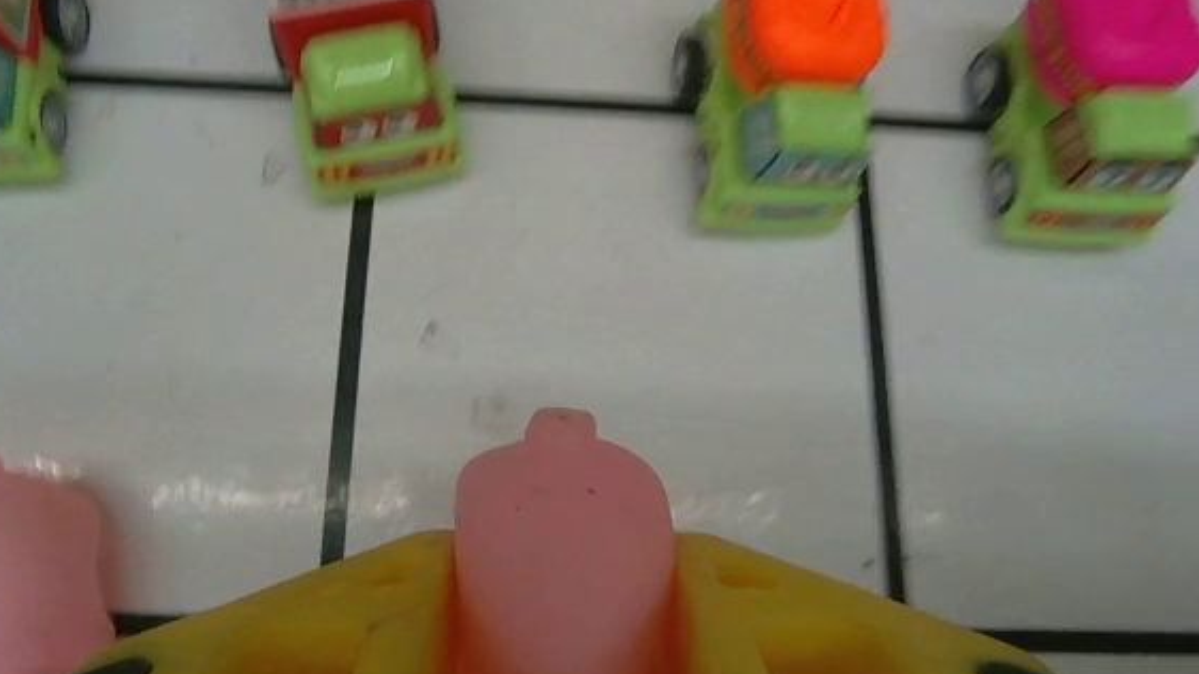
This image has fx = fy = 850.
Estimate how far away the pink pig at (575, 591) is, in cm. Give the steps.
Actual span ≈ 2.1 cm
Edge pixels: (457, 595), (670, 589)
Apparent span = √((670 - 457)² + (595 - 589)²) = 213 px
Distance = focal length · actual span / apparent span = 850 · 2.1 / 213 = 8.4 cm
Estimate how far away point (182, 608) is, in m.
0.14
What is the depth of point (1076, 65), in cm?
15.0
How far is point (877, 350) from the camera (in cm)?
16.2
